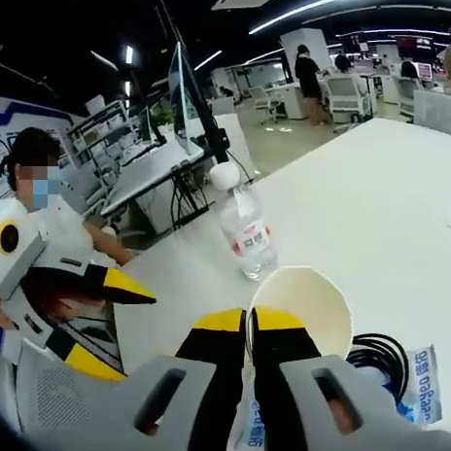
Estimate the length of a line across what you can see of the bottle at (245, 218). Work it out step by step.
Real size ≈ 4.7 cm
Endpoints: (223, 228), (261, 213)
Size in pixels = sqrt((261 - 223)^2 + (228 - 213)^2) = 41 px
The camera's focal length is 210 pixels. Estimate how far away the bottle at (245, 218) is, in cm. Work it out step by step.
Distance from the camera = focal length * real size / size in pixels = 210 * 4.7 / 41 = 24.1 cm
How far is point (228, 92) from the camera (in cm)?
445.6
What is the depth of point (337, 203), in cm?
37.7
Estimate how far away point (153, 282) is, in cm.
35.5
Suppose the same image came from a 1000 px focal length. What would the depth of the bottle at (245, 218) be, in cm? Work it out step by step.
Distance from the camera = focal length * real size / size in pixels = 1000 * 4.7 / 41 = 114.6 cm
